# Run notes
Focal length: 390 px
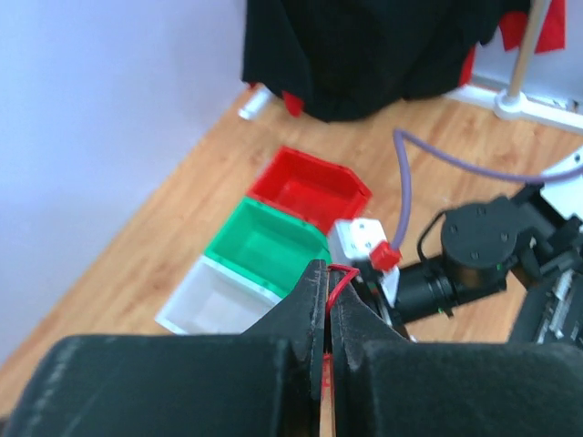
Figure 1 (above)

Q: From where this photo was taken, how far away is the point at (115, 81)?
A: 27 inches
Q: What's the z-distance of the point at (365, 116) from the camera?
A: 31 inches
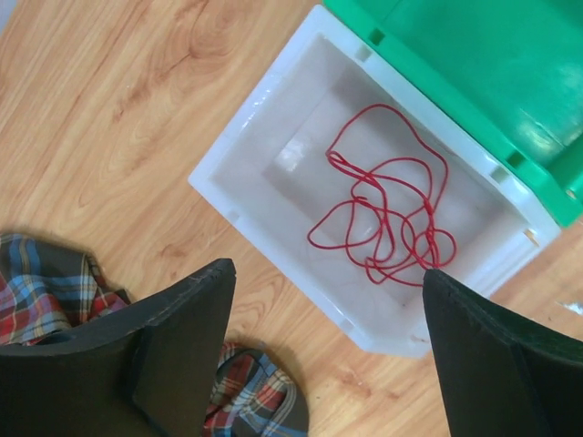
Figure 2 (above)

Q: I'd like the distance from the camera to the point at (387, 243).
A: 11 inches
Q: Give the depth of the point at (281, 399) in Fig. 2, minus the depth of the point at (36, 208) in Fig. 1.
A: -14 inches
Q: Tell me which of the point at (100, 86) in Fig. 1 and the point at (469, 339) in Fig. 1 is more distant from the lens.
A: The point at (100, 86) in Fig. 1
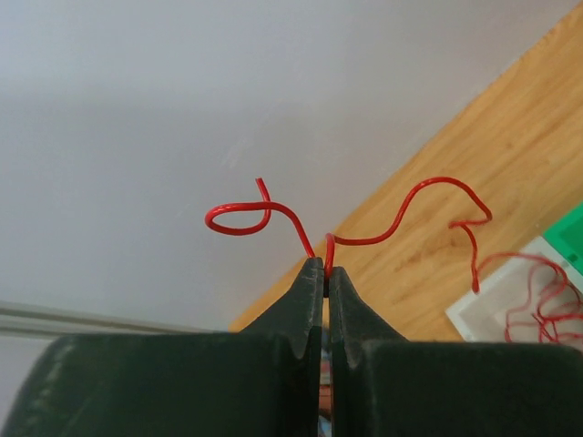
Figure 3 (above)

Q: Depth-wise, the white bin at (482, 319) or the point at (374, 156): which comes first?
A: The white bin at (482, 319)
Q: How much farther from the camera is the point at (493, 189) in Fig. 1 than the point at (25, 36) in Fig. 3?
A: 13 inches
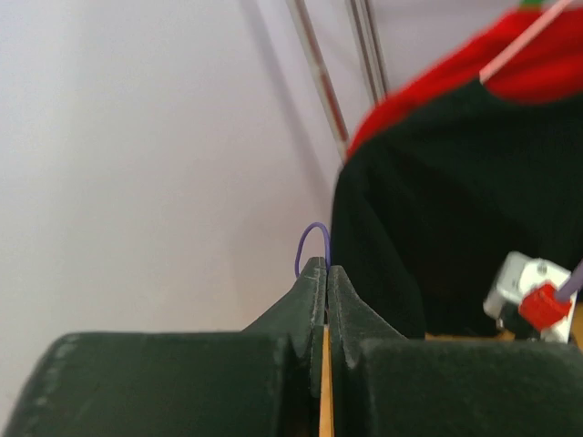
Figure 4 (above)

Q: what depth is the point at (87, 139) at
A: 16 inches
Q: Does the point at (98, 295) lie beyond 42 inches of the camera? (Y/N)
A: N
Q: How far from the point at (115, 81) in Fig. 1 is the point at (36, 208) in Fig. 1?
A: 9 inches
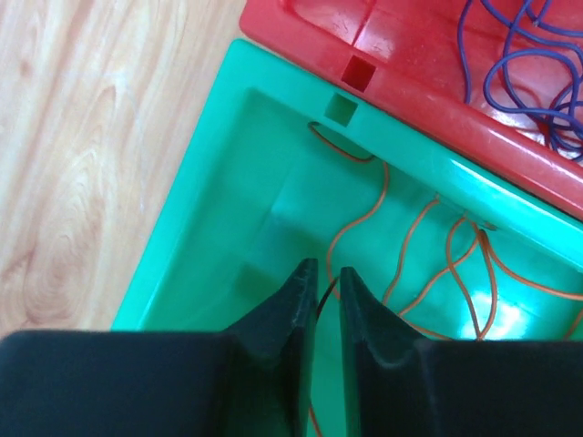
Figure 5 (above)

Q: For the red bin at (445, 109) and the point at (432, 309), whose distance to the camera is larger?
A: The point at (432, 309)
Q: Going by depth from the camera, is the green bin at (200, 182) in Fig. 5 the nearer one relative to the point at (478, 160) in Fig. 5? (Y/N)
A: N
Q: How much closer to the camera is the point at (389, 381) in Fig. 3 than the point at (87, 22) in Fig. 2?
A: 12 inches
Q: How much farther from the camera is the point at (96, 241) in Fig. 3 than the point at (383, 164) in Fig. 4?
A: 8 inches
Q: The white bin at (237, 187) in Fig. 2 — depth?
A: 10 inches
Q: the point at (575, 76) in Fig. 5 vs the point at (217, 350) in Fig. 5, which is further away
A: The point at (575, 76) in Fig. 5
